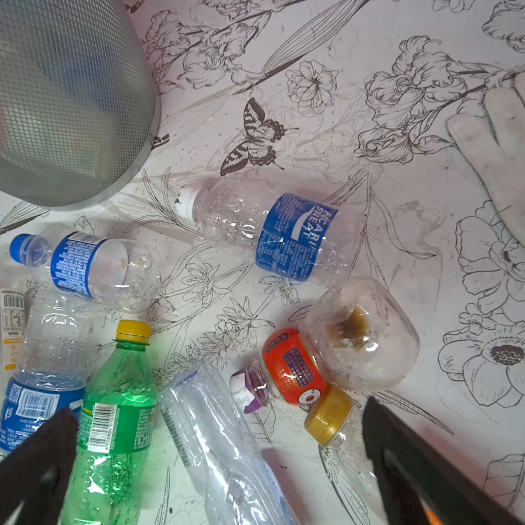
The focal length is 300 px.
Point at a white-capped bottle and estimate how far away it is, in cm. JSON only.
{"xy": [295, 234], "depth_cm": 22.9}
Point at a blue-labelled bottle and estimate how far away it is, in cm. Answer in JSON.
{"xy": [94, 267], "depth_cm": 25.8}
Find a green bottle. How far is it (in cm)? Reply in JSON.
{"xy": [103, 496], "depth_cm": 21.8}
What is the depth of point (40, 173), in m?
0.270
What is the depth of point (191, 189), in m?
0.277
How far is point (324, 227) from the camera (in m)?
0.224
